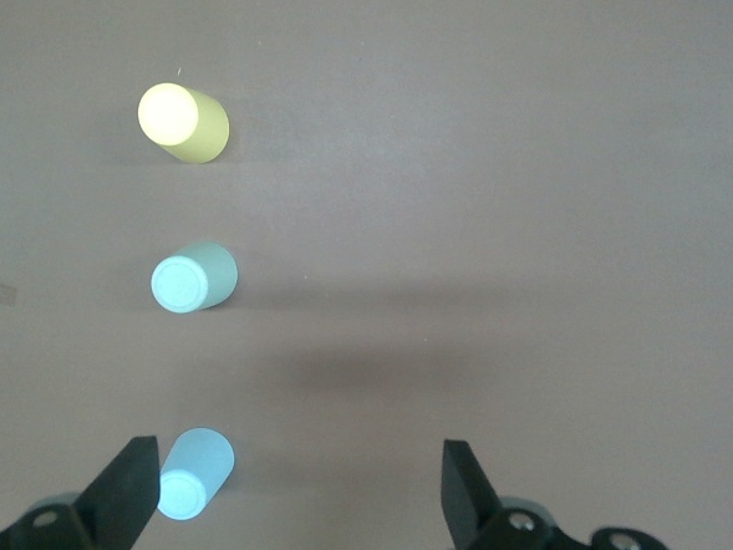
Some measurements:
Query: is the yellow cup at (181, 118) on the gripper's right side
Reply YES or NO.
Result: NO
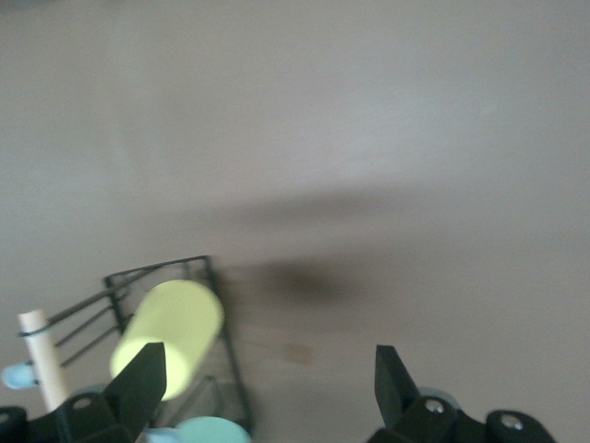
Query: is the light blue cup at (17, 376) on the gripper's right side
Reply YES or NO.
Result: NO
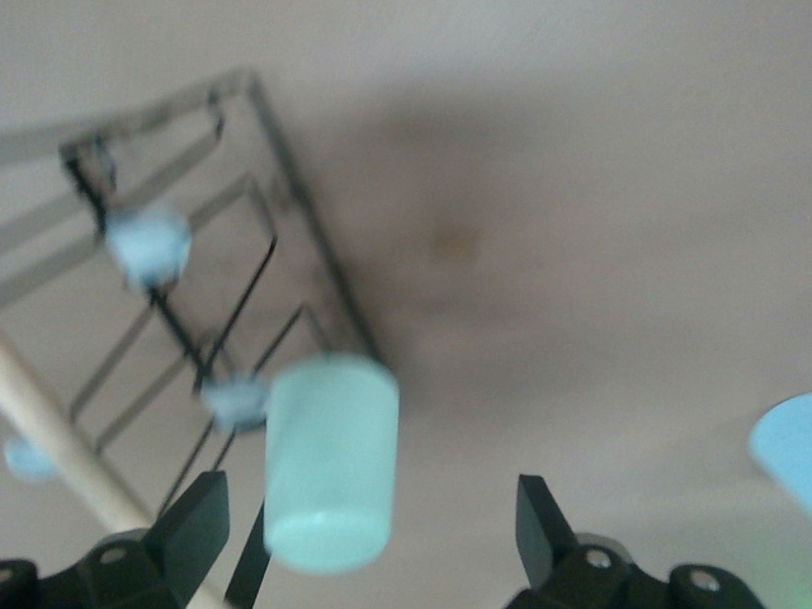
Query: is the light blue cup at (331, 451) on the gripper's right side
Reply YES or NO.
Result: NO
